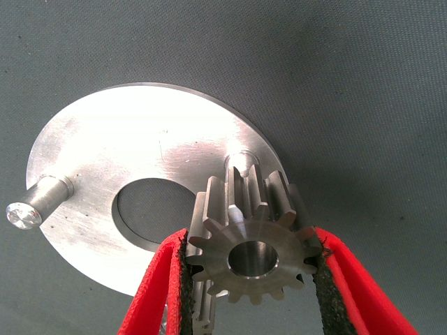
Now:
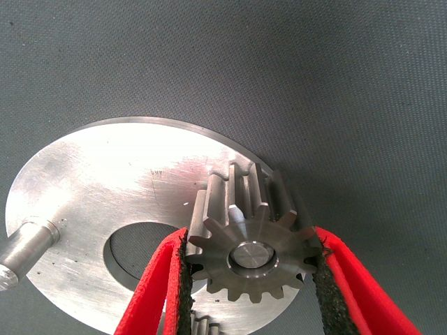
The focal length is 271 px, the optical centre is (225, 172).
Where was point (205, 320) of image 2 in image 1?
hidden
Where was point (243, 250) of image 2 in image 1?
moved
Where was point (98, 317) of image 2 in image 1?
[103, 271]
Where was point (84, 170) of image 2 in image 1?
[99, 128]
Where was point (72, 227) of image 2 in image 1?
[85, 182]
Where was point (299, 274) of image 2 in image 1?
on the gripper
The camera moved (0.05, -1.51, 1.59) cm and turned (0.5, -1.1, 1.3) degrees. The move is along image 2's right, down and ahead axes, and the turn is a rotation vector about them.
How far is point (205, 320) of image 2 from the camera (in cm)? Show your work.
Match in image 1: hidden, so can't triangulate
Estimated depth: about 13.7 cm
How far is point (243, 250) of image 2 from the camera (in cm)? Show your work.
Match in image 1: it moved, so can't triangulate
Estimated depth: about 8.2 cm
